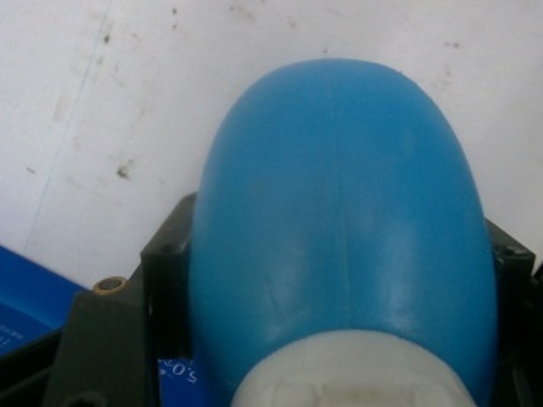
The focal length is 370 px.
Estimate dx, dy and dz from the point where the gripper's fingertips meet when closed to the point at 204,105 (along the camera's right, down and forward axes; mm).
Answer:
(-52, -64, 101)

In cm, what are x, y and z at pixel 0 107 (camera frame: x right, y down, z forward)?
(-16.1, -5.7, 22.3)

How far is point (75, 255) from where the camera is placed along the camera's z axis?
0.802ft

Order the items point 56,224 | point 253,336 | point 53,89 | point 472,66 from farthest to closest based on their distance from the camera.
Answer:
point 56,224, point 53,89, point 472,66, point 253,336

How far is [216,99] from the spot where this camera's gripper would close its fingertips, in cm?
12.8

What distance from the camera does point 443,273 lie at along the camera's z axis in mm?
66

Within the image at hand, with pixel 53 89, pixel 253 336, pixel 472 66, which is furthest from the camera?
pixel 53 89

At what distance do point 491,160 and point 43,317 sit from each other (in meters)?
0.273

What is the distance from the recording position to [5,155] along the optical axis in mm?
230

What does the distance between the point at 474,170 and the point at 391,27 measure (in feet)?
0.309

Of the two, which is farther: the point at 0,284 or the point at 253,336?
the point at 0,284

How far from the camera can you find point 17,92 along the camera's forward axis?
8.65 inches

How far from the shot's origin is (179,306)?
0.079 meters

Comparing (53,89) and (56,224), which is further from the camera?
(56,224)

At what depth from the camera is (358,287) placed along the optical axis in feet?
0.209

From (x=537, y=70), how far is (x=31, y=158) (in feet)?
0.978

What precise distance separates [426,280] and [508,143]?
184mm

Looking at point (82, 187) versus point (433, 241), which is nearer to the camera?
point (433, 241)

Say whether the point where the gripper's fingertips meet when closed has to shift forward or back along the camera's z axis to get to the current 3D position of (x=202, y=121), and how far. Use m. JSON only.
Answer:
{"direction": "forward", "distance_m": 0.103}

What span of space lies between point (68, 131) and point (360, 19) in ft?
0.591

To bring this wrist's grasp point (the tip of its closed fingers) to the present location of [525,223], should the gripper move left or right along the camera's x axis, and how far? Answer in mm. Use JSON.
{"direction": "right", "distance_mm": 141}

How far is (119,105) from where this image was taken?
0.713ft

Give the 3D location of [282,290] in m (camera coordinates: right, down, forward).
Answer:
(0.002, 0.015, 0.065)

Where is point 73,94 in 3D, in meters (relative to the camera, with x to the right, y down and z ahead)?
(-0.115, -0.064, 0.218)

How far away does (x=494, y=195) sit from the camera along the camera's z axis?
21.4 centimetres

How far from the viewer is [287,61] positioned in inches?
8.03

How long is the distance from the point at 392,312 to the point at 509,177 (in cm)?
19.4
